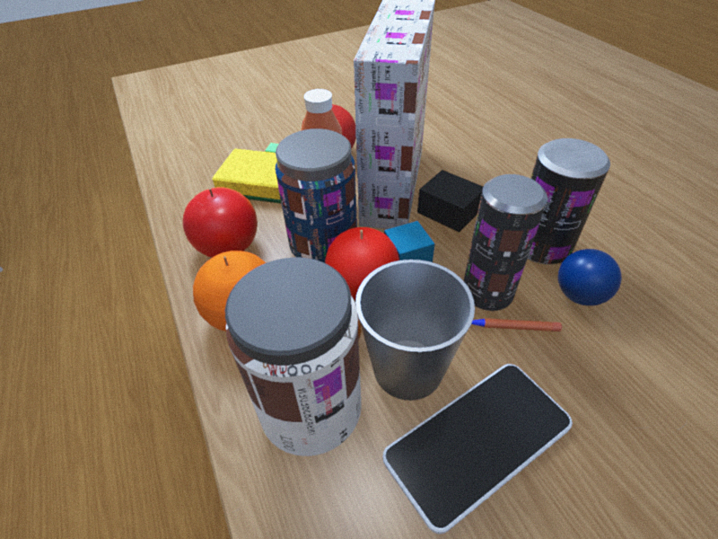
<question>How far is the box at 391,110 from me, looking through this camera?
Options: 20.3 centimeters | 44.3 centimeters | 30.0 centimeters | 65.6 centimeters</question>
<answer>44.3 centimeters</answer>
<question>distance camera the pen at 518,324
Options: 44.4 centimeters | 14.1 centimeters | 7.9 centimeters | 25.0 centimeters</question>
<answer>44.4 centimeters</answer>
<question>What is the distance between the camera and the cup at 413,321?
Options: 64.1 centimeters | 42.3 centimeters</question>
<answer>42.3 centimeters</answer>
<question>Which is at a greater distance from the camera, pixel 365,329 or the block at 450,200?
Options: the block at 450,200 | pixel 365,329</question>
<answer>the block at 450,200</answer>
<question>Measure the box at 391,110 to the block at 450,200, straight line.
Options: 7.6 centimeters | 13.8 centimeters</question>
<answer>13.8 centimeters</answer>
<question>Tell me whether pixel 474,393 is closer to the camera than pixel 446,63.
Options: No | Yes</question>
<answer>Yes</answer>
